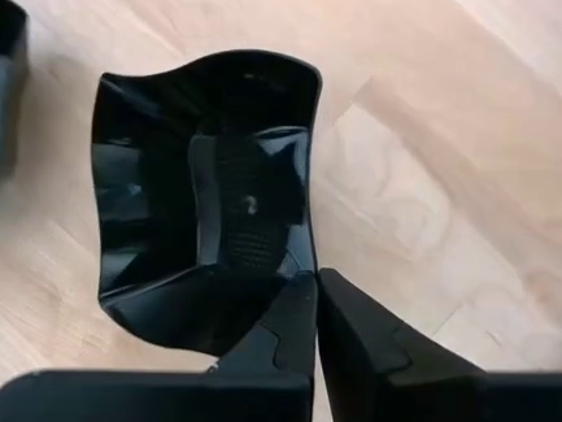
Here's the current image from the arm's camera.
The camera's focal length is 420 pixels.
(1) Out of the point at [236, 312] and the point at [52, 53], which is closer in? Answer in a sentence.
Solution: Comparing the point at [236, 312] and the point at [52, 53], the smaller distance from the camera belongs to the point at [236, 312].
(2) Please report the distance between the lens and the glossy plate at [204, 225]. Answer in a sentence.
Solution: The glossy plate at [204, 225] lies at roughly 5.3 in from the camera.
(3) The point at [388, 392] from the glossy plate at [204, 225], distance? Answer in a sentence.
Solution: The actual distance between the point at [388, 392] and the glossy plate at [204, 225] is close to 3.6 in.
